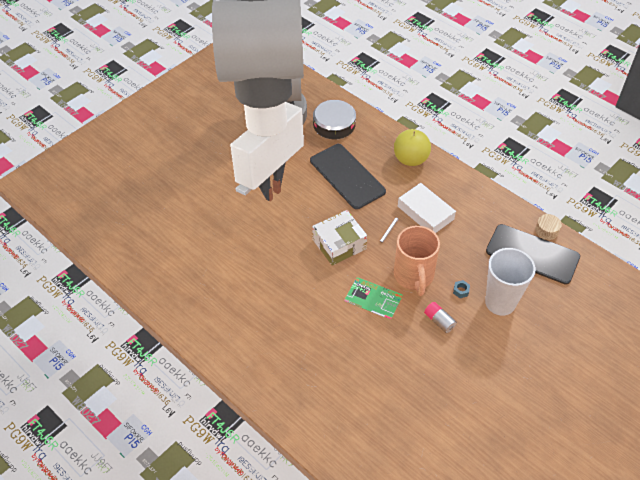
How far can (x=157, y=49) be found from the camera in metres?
3.05

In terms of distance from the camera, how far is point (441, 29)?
3104 mm

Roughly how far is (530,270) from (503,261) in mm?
49

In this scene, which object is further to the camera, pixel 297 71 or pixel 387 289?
pixel 387 289

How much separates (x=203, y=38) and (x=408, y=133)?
1.82 meters

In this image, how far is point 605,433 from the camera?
46.50 inches

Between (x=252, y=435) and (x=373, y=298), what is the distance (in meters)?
0.91

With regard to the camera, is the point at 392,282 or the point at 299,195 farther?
the point at 299,195

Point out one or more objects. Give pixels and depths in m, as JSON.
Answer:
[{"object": "cup", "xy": [508, 271], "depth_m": 1.297}, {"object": "mug", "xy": [416, 268], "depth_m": 1.291}]

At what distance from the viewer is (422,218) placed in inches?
55.32

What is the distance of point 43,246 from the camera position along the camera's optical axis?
8.119 ft

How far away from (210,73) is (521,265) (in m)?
0.80

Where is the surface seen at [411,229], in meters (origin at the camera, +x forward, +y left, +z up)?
(1.315, -0.153, 0.018)

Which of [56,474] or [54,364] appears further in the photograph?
[54,364]

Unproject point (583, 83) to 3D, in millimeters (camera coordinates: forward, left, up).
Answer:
(2905, -973, 578)

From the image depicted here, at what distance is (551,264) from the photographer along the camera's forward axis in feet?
4.46

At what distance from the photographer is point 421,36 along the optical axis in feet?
10.10

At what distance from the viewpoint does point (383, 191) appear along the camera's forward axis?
1.47 meters
